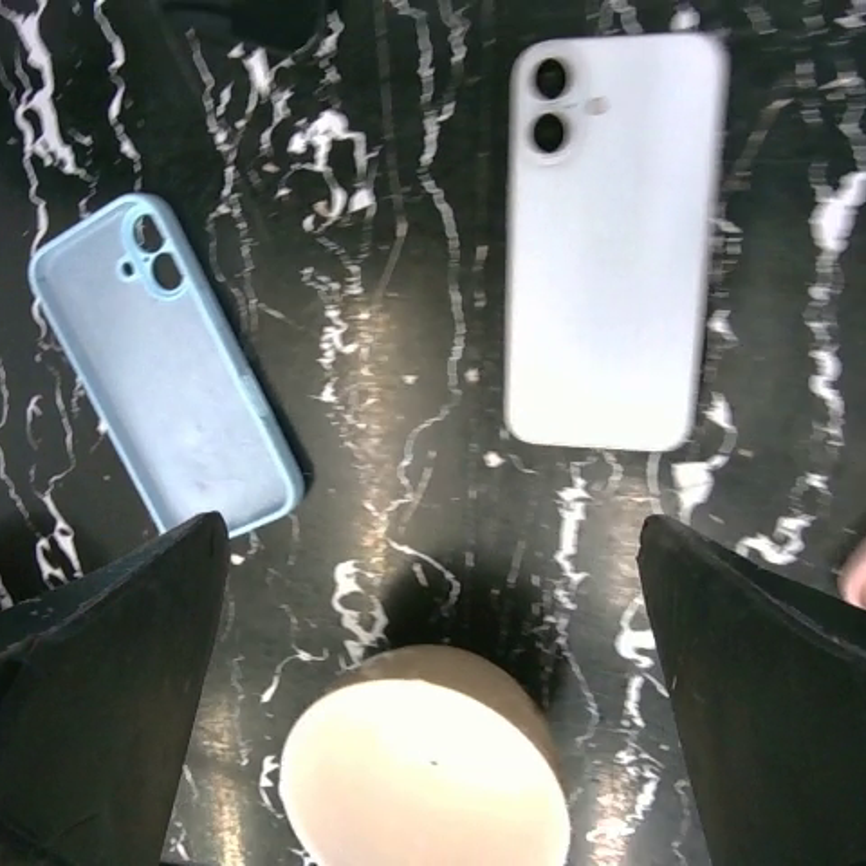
**Question:** The phone @ (616, 134) is how far from the camera in centimeters? Round it. Answer in a sentence.
**Answer:** Its depth is about 25 centimetres.

**Question:** Is the phone @ (616, 134)'s width under 9.1 centimetres? Answer yes or no.
**Answer:** Yes

**Question:** What's the physical length of the phone @ (616, 134) in centimeters? Round it. Tell me briefly.
**Answer:** Best guess, 15 centimetres.

